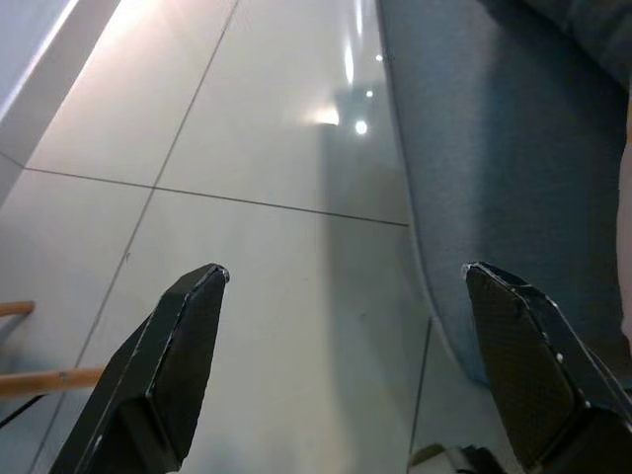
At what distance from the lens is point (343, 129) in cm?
81.5

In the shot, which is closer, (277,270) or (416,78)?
(416,78)

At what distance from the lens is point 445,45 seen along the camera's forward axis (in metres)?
0.328

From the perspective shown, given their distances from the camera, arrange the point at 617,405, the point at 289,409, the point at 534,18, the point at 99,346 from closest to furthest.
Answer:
the point at 617,405
the point at 534,18
the point at 289,409
the point at 99,346

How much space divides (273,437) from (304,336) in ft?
0.507

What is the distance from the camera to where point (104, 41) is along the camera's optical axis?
1.080 metres

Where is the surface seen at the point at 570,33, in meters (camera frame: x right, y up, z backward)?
(0.170, 0.135, -0.270)

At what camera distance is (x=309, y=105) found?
0.850m

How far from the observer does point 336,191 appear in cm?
76.7

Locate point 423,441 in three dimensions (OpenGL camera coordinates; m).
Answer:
(0.145, -0.287, -0.550)

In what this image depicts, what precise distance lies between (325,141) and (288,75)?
0.657 feet

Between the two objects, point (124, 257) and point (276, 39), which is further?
point (276, 39)

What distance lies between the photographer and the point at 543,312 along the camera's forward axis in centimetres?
7.9

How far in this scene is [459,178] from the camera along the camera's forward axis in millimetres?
278

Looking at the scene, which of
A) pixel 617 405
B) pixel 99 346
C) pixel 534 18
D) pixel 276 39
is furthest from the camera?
pixel 276 39

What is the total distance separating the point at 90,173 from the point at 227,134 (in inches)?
12.65

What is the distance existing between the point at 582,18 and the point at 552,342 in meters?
0.267

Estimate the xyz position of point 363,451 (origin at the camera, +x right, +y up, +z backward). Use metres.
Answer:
(0.065, -0.306, -0.561)

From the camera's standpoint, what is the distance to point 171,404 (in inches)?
2.85

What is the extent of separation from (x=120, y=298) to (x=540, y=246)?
28.51 inches

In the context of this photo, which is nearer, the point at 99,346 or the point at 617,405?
the point at 617,405

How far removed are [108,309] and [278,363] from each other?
0.356 meters

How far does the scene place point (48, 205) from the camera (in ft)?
2.870
